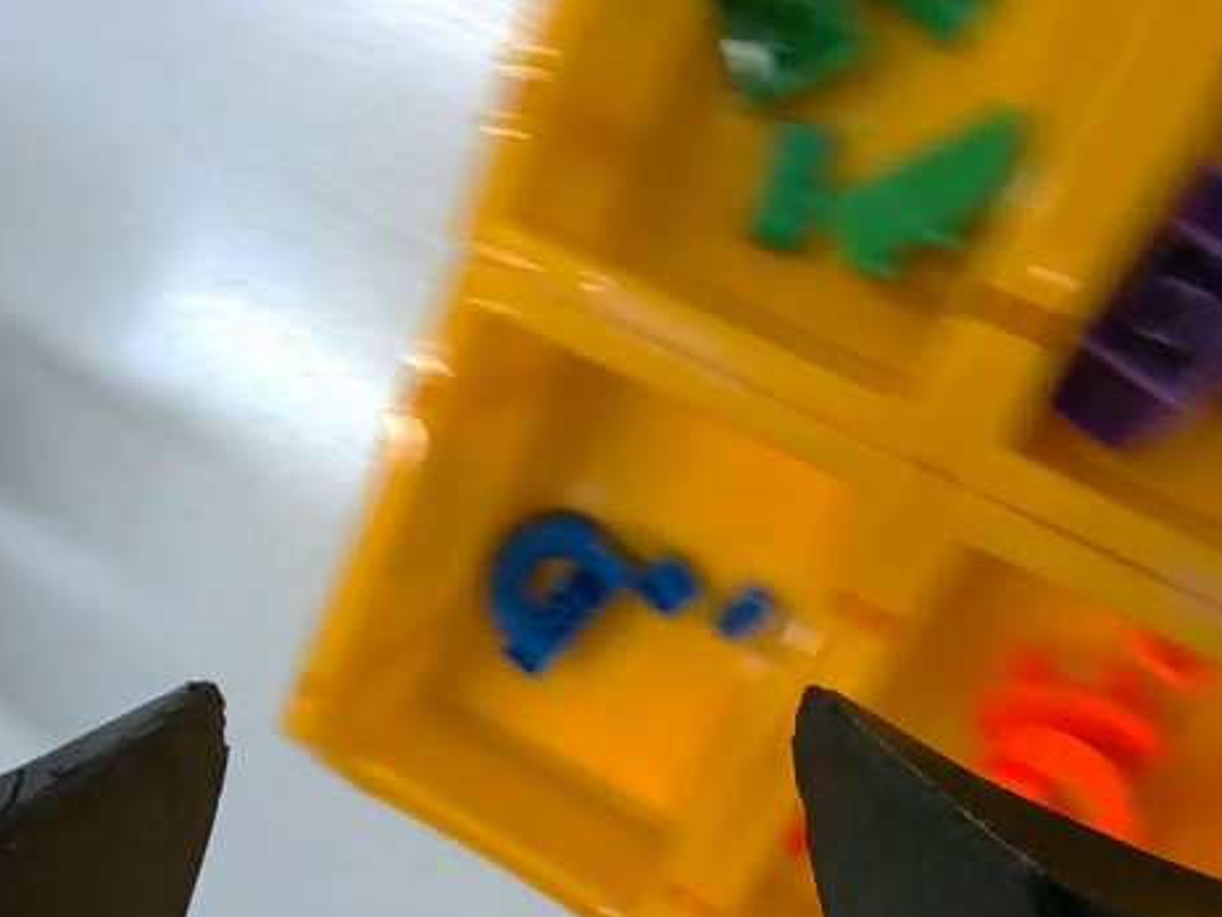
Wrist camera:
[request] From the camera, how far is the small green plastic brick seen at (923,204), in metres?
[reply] Estimated at 0.245 meters.
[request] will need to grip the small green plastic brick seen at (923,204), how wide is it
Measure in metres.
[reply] It measures about 0.021 meters.
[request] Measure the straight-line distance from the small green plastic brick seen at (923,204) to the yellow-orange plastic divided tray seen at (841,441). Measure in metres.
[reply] ~0.069 meters
